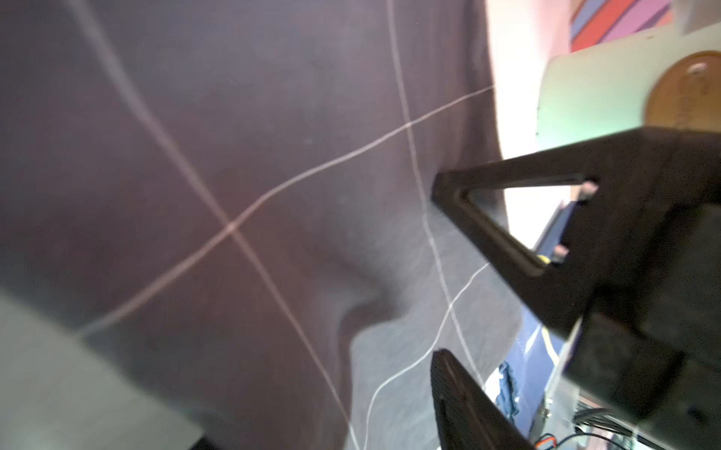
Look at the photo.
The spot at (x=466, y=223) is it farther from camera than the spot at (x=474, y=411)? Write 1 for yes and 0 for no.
1

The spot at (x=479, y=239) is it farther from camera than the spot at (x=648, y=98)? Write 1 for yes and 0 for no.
0

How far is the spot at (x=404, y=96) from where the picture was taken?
0.101 metres

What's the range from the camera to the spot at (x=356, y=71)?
0.084 metres

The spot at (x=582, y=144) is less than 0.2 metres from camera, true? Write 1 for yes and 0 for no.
1

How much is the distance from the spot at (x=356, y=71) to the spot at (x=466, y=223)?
0.075 metres

